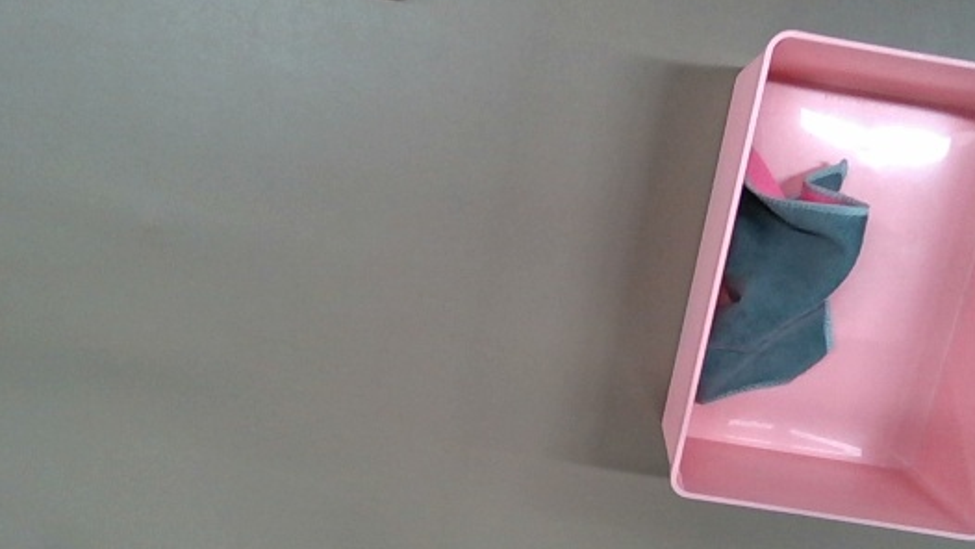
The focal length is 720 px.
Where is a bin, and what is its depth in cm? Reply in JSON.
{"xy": [875, 134], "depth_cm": 55.2}
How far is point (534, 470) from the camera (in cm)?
62.0
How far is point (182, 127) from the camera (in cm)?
55.9
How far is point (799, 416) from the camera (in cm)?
60.5
